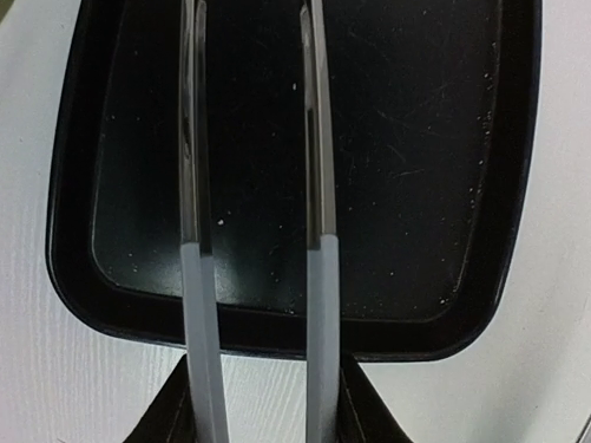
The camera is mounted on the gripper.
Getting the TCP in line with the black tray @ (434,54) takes 9.3 cm to the right and 5.1 cm up.
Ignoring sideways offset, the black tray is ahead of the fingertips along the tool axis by 15.1 cm.
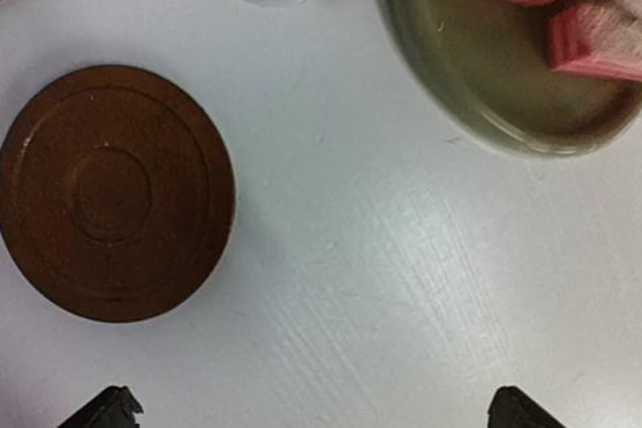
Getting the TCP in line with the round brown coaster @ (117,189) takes 8.1 cm to the left and 0.9 cm up.
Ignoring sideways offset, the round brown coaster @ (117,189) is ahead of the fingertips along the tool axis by 9.6 cm.
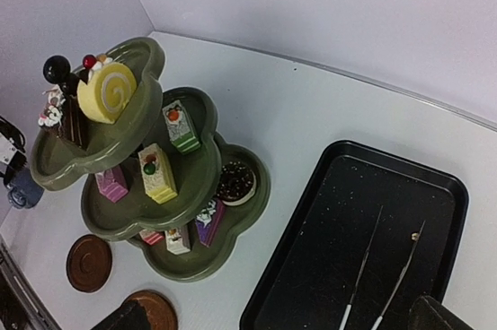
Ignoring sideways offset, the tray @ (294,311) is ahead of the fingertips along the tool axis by 20.1 cm.
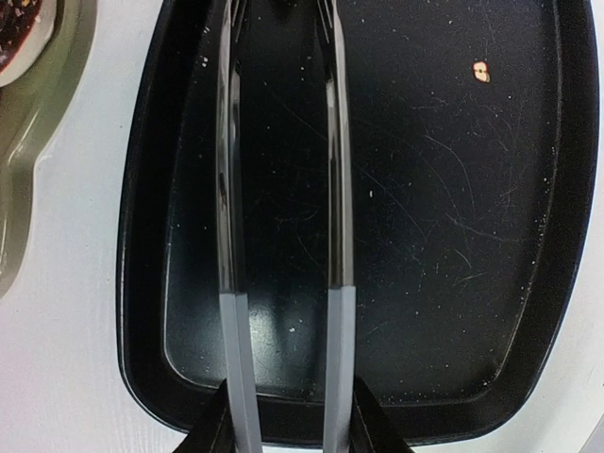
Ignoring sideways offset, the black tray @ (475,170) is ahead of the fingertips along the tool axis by 8.7 cm.
